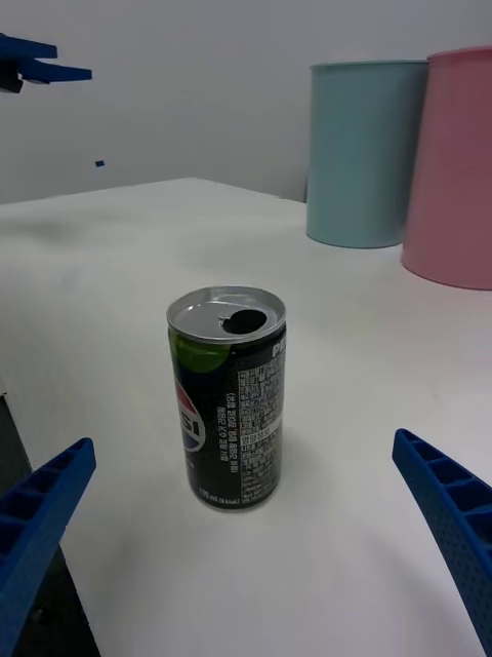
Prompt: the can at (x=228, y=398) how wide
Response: Close to 4.8 centimetres.

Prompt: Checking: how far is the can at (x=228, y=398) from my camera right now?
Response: About 16.8 centimetres from the camera.

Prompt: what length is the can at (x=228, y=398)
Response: Approximately 11.2 centimetres.

